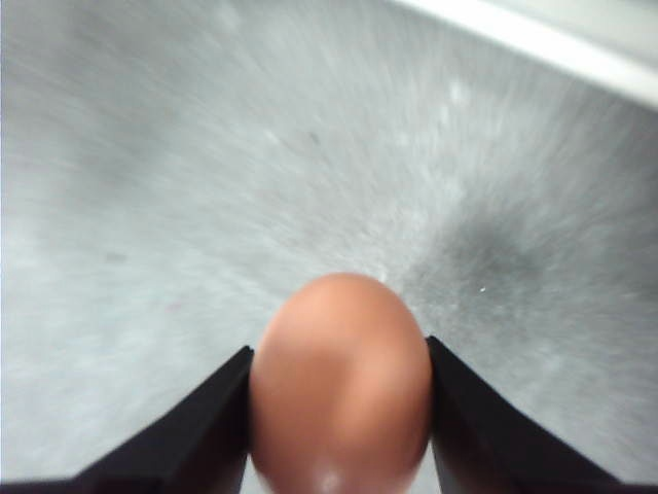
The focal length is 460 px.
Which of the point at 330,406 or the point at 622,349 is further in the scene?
the point at 622,349

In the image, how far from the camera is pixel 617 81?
0.19 meters

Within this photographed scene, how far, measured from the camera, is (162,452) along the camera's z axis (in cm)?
7.3

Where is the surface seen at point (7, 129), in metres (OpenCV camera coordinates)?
(-0.190, -0.067, 0.268)

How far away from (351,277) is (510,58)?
0.15 metres

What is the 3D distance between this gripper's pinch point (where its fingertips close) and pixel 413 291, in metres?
0.09

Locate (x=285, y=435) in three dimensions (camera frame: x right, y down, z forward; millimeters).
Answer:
(-10, 36, 89)

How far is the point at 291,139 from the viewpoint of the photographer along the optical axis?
224 millimetres

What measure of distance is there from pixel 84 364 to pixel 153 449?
0.20 metres

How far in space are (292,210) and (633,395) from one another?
162 mm

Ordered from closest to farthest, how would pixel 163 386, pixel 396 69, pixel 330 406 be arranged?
pixel 330 406 → pixel 396 69 → pixel 163 386

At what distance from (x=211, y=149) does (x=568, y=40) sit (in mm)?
163

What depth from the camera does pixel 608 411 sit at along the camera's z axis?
7.24 inches

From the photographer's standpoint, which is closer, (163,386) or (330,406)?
(330,406)

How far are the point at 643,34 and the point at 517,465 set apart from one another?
0.478 feet

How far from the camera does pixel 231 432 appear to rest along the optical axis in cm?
9.5

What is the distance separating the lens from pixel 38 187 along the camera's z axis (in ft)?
0.85

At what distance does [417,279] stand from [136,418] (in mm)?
158

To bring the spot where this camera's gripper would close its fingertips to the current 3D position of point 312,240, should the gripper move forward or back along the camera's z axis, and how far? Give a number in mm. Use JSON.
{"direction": "forward", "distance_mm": 96}

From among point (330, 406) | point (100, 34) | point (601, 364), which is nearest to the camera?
point (330, 406)

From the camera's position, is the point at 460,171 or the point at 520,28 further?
the point at 460,171

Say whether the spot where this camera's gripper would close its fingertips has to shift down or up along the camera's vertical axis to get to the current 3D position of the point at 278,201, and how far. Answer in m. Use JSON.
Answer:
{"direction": "up", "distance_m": 0.051}

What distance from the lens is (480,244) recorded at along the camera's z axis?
0.20m

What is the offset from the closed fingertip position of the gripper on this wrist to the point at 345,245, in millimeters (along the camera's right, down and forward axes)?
(3, -30, 91)

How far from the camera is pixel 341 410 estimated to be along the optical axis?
8.7 cm

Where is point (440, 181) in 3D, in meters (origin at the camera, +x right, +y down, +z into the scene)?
(0.046, -0.028, 0.205)

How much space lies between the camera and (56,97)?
0.26 m
